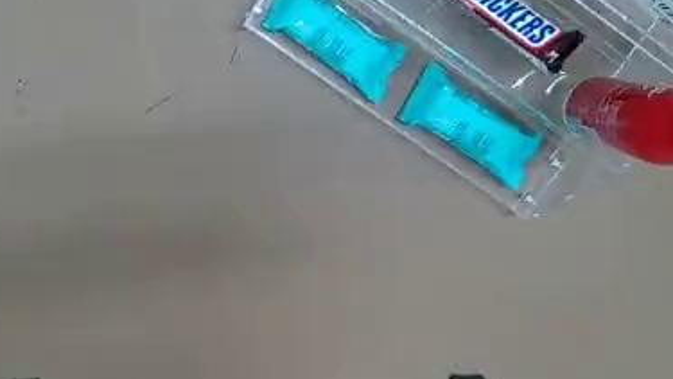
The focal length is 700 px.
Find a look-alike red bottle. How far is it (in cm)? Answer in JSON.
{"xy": [666, 132], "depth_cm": 42.0}
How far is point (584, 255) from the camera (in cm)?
65.0
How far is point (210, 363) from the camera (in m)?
0.663
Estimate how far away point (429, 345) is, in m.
0.663
